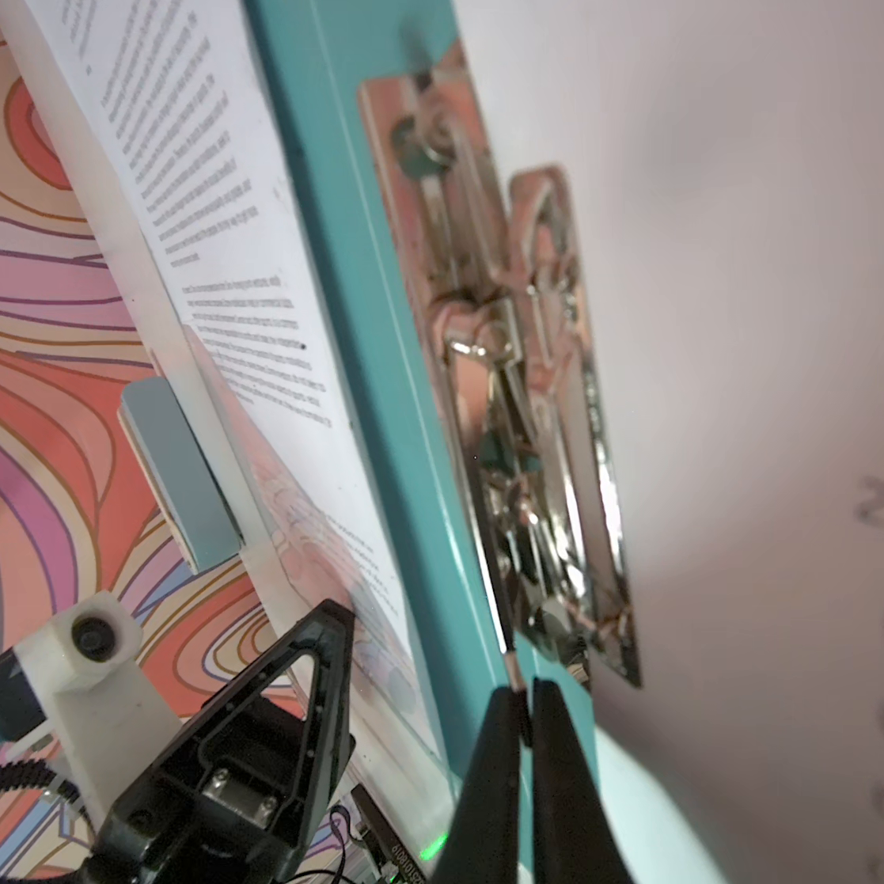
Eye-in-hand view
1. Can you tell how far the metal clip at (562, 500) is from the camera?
76 millimetres.
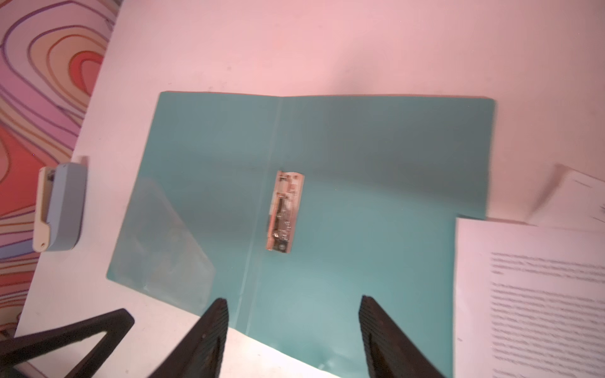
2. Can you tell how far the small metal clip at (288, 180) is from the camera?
288 millimetres.
